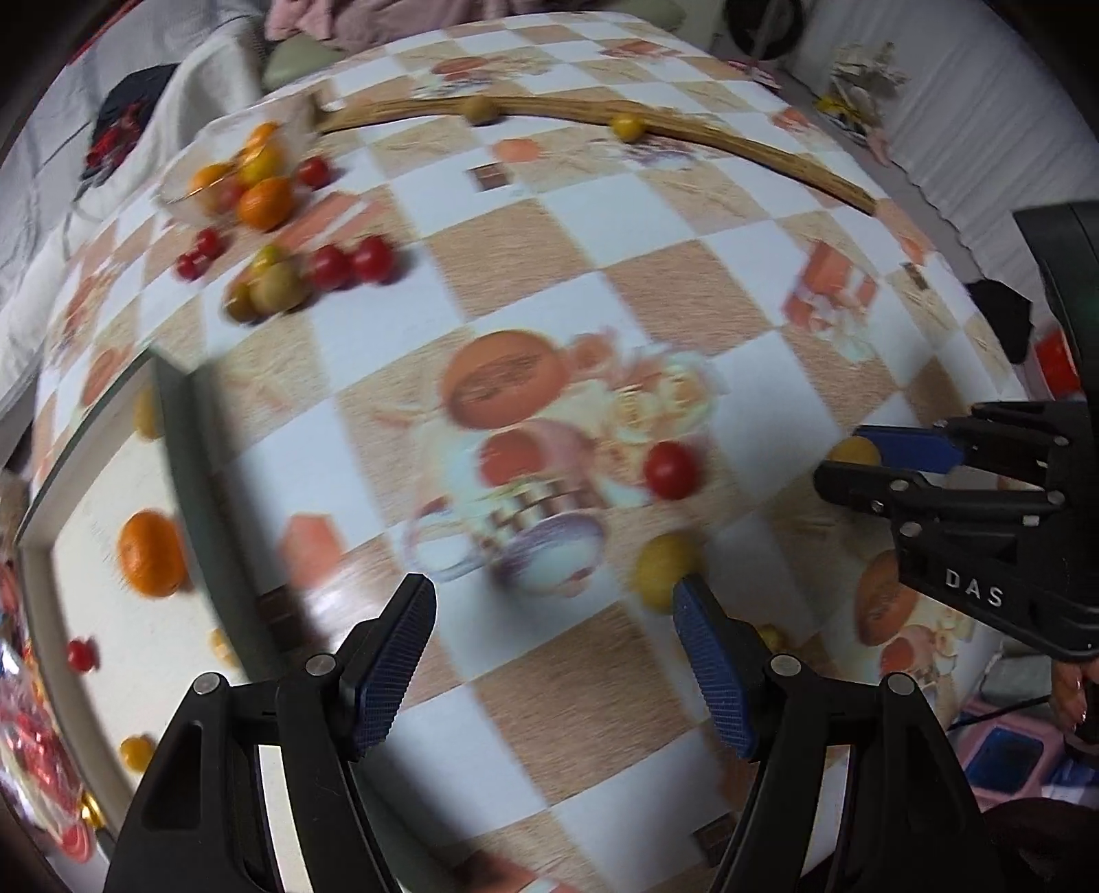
1. If the red cherry tomato seen at (670, 469) were nudged slightly to the left from the camera's view, would the red cherry tomato seen at (670, 469) and the orange seen at (265, 206) end up further apart or closer together?
closer together
2. Shifting my gaze from the orange seen at (265, 206) to the red cherry tomato seen at (670, 469) in this shot, do my eyes move left or right?
right
